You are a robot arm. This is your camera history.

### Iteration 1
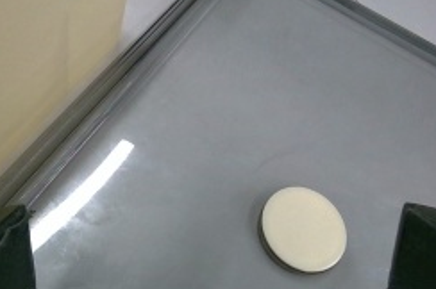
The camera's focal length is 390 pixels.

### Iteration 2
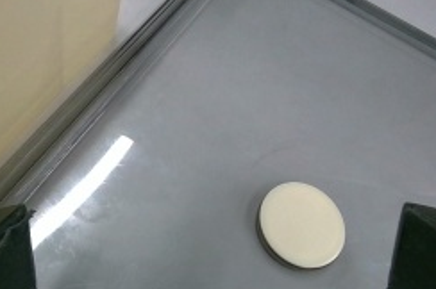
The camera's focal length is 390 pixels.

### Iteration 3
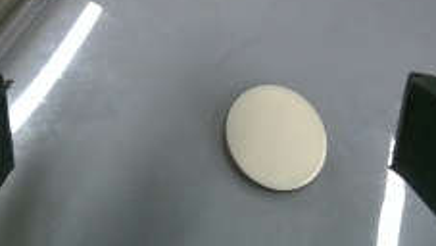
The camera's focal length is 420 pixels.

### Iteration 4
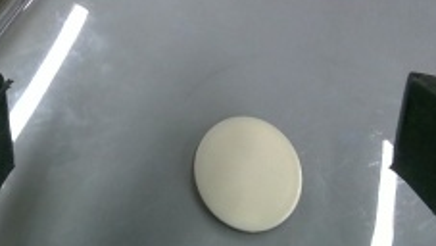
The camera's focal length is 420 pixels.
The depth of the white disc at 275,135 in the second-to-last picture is 13.7 centimetres.
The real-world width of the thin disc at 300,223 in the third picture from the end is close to 3.6 centimetres.
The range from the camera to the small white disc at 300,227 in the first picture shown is 15.1 centimetres.
